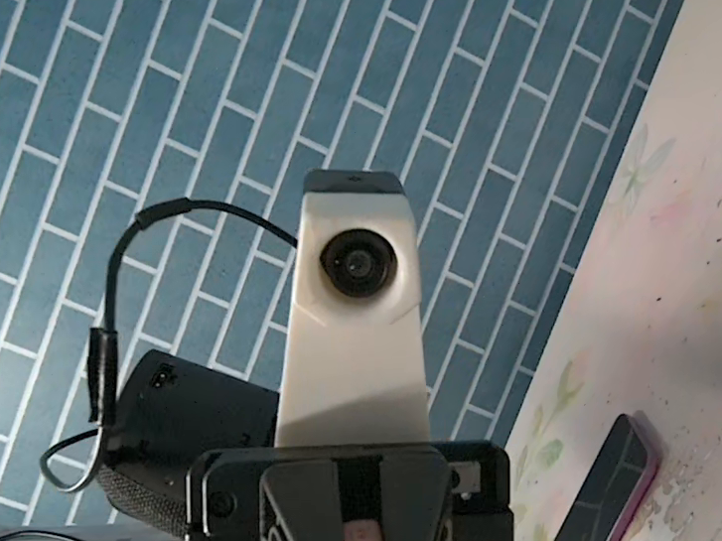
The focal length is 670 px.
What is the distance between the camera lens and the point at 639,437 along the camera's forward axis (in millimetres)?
434

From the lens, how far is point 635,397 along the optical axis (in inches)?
18.99

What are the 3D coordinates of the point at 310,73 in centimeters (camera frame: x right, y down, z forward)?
(-4.6, -19.3, 76.3)

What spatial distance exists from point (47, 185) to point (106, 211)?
0.061 m

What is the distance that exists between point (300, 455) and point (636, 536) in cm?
32.7

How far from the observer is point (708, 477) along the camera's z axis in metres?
0.363

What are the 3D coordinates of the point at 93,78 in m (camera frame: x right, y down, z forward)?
(-0.264, -0.177, 0.758)

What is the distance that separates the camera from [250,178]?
764mm

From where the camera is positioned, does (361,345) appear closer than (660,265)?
Yes

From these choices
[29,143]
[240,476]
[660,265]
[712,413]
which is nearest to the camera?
[240,476]

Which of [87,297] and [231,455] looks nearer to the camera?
[231,455]

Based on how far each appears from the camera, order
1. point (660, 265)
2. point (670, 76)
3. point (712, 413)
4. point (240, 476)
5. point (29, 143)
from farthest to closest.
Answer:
point (29, 143) → point (670, 76) → point (660, 265) → point (712, 413) → point (240, 476)

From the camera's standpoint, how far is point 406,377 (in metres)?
0.185

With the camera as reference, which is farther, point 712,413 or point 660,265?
point 660,265

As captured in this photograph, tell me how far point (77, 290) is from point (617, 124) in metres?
0.624

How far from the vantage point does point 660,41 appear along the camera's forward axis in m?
0.769

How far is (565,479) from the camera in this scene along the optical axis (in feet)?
1.791

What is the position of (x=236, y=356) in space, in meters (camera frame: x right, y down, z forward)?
(-0.131, 0.095, 0.771)

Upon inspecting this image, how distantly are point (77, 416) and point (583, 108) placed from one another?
2.133 ft

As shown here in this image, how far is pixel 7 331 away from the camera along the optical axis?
0.764 meters

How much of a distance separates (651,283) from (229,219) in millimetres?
449

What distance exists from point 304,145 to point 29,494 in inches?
18.37

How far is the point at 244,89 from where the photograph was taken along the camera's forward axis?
762 mm
